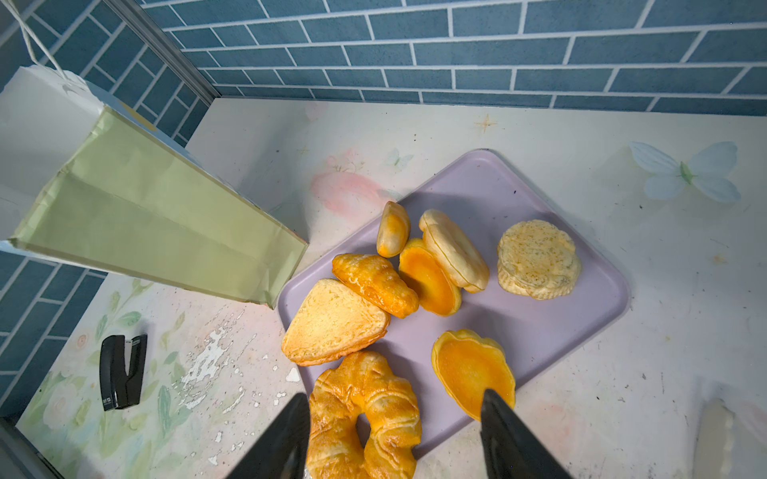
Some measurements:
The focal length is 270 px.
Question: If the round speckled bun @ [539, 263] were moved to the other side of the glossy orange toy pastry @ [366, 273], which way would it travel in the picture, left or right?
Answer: left

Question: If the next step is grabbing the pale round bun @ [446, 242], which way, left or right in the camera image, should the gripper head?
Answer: right

